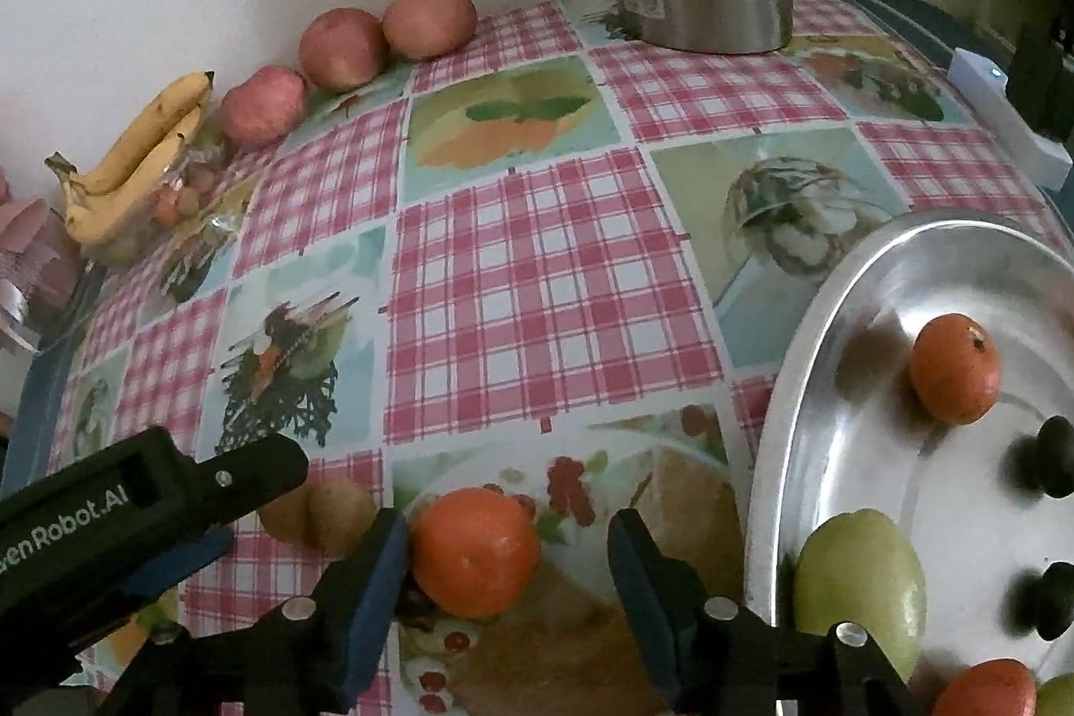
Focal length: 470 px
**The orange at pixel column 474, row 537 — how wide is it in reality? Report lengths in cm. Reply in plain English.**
Around 3.5 centimetres, I'd say.

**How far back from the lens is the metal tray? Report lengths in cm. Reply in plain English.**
The camera is 11.5 centimetres from the metal tray.

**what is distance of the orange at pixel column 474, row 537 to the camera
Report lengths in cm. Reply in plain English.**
I'd say 11.6 centimetres.

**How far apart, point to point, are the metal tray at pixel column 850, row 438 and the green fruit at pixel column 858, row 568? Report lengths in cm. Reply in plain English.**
Straight line: 5.2 centimetres.

